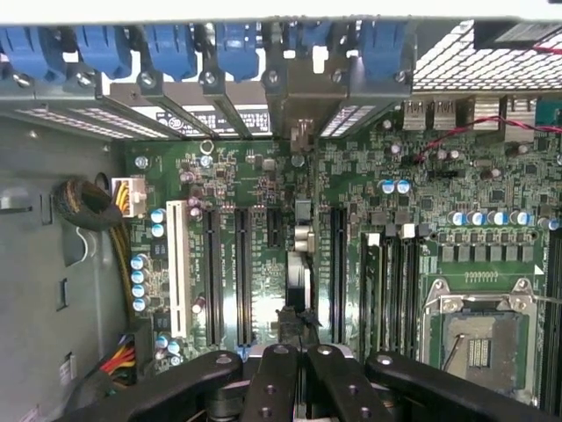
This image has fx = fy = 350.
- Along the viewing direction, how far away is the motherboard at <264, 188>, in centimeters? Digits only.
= 22.2
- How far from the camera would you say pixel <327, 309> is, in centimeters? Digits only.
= 22.5
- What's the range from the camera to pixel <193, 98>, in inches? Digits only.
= 5.0
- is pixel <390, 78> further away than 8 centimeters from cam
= Yes
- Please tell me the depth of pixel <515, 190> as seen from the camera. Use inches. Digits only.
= 8.7
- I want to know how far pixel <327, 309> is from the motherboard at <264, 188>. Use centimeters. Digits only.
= 8.8
